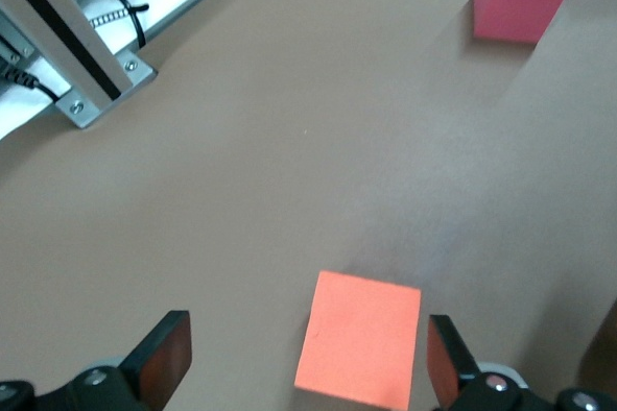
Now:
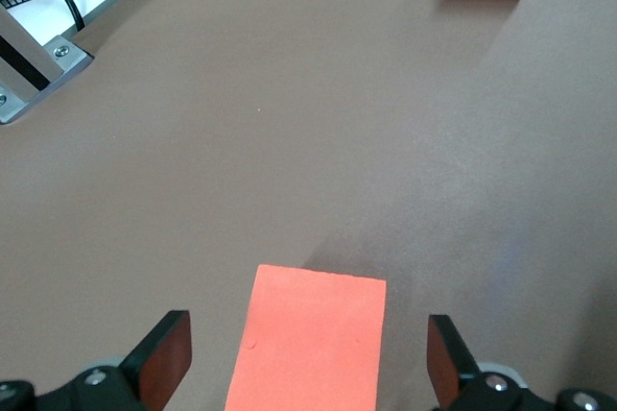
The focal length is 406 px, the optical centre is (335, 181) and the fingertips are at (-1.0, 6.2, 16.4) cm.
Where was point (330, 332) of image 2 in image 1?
[376, 329]
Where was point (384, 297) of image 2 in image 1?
[419, 304]
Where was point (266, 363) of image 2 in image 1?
[326, 350]
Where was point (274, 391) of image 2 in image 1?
[333, 372]
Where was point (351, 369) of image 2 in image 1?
[392, 360]
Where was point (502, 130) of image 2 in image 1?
[512, 166]
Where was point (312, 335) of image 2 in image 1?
[362, 330]
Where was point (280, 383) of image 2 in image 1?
[337, 366]
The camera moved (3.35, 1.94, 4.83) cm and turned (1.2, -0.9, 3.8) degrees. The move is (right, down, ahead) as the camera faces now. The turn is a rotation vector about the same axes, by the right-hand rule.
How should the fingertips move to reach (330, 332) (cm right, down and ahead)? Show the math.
Match in image 1: (376, 329)
Lens distortion: small
With the camera's turn undone = (376, 329) rotated by (-1.2, 0.9, -3.8) degrees = (393, 336)
Shift in x = 393 - 330 = 63 px
Pixels from centre = 393 - 335 = 58 px
Depth = (focal length × move right - pixels from centre × move ahead) / shift = (406 × 3.35 - 58 × 4.83) / 63 = (1360.1 - 280.14) / 63 = 1079.96 / 63 = 17.1 cm
Right of the camera = (x - centre x) × depth / focal length = (330 - 335) × 17.1 / 406 = -0.2 cm
Down from the camera = (y - centre y) × depth / focal length = (332 - 181) × 17.1 / 406 = 6.4 cm
From the fingertips = (right, down, depth) - fingertips = (-0.2, 6.4, 17.1) - (-1.0, 6.2, 16.4) = (0.8, 0.2, 0.7) cm
Between the fingers? maybe
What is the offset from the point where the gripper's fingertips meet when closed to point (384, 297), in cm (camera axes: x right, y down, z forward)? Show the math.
Match in image 1: (419, 304)
Lens distortion: small
With the camera's turn undone = (419, 304) rotated by (-1.2, 0.9, -3.8) degrees = (435, 308)
Shift in x = 435 - 384 = 51 px
Pixels from centre = 435 - 335 = 100 px
Depth = (focal length × move right - pixels from centre × move ahead) / shift = (406 × 3.35 - 100 × 4.83) / 51 = (1360.1 - 483) / 51 = 877.1 / 51 = 17.2 cm
Right of the camera = (x - centre x) × depth / focal length = (384 - 335) × 17.2 / 406 = 2.1 cm
Down from the camera = (y - centre y) × depth / focal length = (297 - 181) × 17.2 / 406 = 4.9 cm
From the fingertips = (right, down, depth) - fingertips = (2.1, 4.9, 17.2) - (-1.0, 6.2, 16.4) = (3.1, -1.3, 0.8) cm
Between the fingers? maybe
